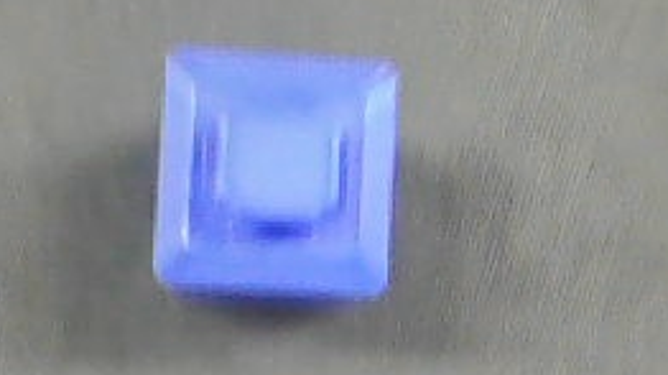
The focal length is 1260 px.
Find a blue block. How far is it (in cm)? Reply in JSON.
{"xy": [279, 141], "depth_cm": 23.2}
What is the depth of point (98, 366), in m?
0.312
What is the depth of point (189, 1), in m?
0.318
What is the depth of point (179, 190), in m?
0.239
